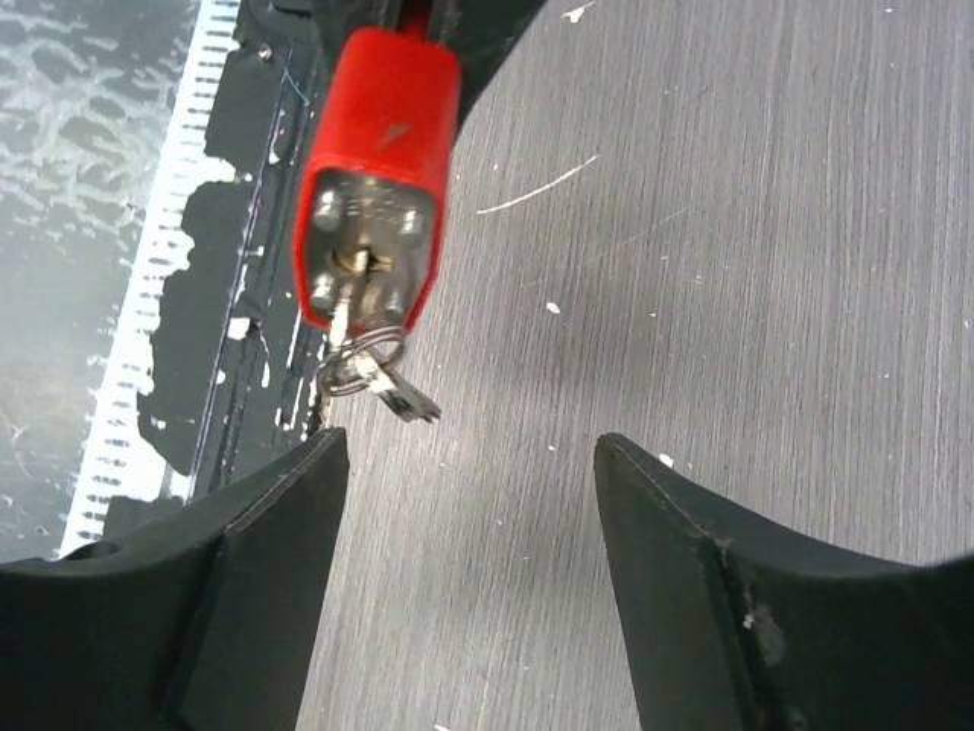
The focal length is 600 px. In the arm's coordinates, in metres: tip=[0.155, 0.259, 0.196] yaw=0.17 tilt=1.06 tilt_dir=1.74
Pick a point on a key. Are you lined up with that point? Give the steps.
Key: at (373, 358)
Spot straight below the gripper: (479, 466)
Error right in the image: about -0.011 m
Error up in the image: about 0.008 m
Image right, in the arm's axes = (cos(yaw), sin(yaw)) = (cos(0.17), sin(0.17)) = (0.986, 0.169)
Image up, in the arm's axes = (-sin(yaw), cos(yaw)) = (-0.169, 0.986)
Move = error right * image right + error up * image up = -0.011 * (0.986, 0.169) + 0.008 * (-0.169, 0.986) = (-0.012, 0.006) m
New position = tip + move = (0.155, 0.259) + (-0.012, 0.006) = (0.143, 0.265) m
Length of the move = sqrt((-0.012)^2 + 0.006^2) = 0.013 m
Lined up (within 0.02 m)? 0.013 < 0.02, so yes
